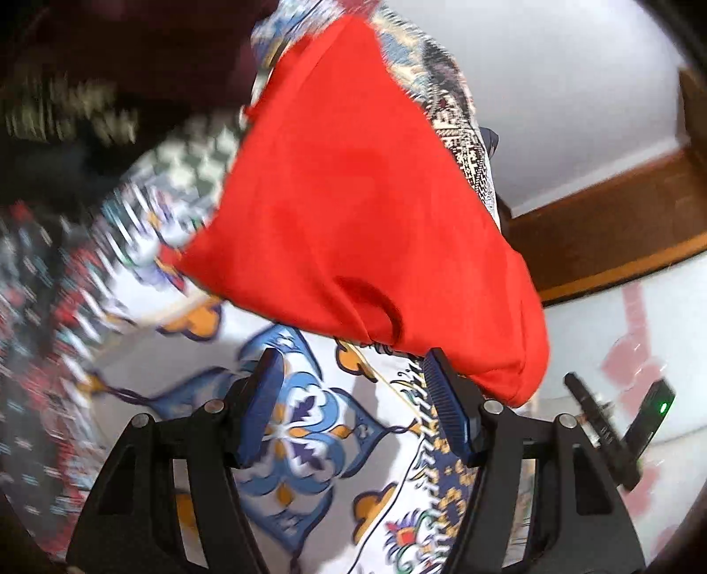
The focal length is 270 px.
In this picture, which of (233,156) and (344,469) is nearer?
(344,469)

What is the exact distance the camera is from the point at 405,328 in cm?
16.8

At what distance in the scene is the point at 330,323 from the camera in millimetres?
146

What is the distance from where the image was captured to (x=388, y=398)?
0.16 metres

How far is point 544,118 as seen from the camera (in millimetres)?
1086

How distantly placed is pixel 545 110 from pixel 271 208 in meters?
1.77

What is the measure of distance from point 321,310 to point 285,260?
0.107 ft

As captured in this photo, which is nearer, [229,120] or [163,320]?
[163,320]

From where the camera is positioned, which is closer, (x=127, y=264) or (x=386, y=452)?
(x=127, y=264)

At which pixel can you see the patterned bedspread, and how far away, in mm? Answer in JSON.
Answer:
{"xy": [309, 424], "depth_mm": 119}

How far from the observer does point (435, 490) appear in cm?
13.6

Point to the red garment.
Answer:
(363, 212)

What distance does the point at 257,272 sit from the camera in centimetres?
12.3

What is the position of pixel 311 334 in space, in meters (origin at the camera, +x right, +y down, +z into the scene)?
(-0.024, 0.027, 0.147)

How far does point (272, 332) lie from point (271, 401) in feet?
0.16

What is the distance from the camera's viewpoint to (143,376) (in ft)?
0.28

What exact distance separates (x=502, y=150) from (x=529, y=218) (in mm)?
671

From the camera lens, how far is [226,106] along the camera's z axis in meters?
0.14

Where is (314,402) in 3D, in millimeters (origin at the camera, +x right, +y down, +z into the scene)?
(-20, 59, 127)
